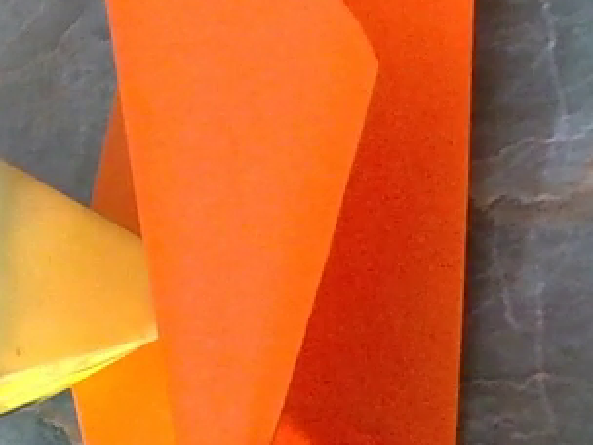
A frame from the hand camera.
Which is nearer to us in this shot, pixel [75, 432] or pixel [307, 200]?
A. pixel [75, 432] B. pixel [307, 200]
B.
Checking: how far is pixel [203, 426] from my camera right now?
A. 15cm B. 10cm C. 7cm
B.
Which of these two is further from the camera: pixel [73, 434], pixel [2, 262]?
A. pixel [2, 262] B. pixel [73, 434]
B.
How far from the camera would you say pixel [426, 69] is?
A. 21cm B. 11cm
B.
